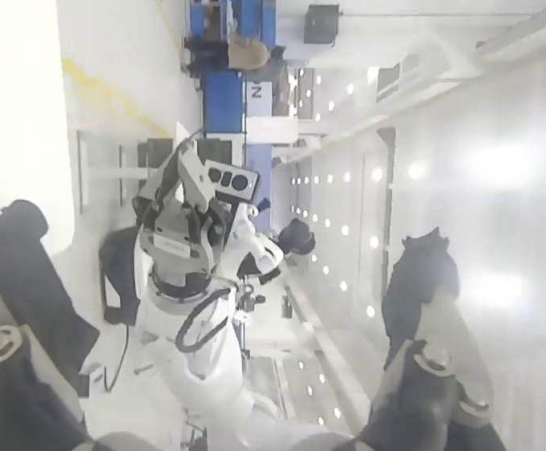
**Question:** how much further back is the spot at column 398, row 182 compared to the spot at column 158, row 94
I need it in cm. Just the number.
**Answer:** 262

**Question:** how much further back is the spot at column 481, row 18 compared to the spot at column 68, row 84
I need it in cm. Just the number.
**Answer:** 309

**Question:** how much further back is the spot at column 504, row 114 compared to the spot at column 167, row 223
I need it in cm. Just the number.
**Answer:** 466

**Question:** What is the true 3D distance from the spot at column 68, row 84 to the spot at column 504, row 114 in cm? Just the number.
**Answer:** 511

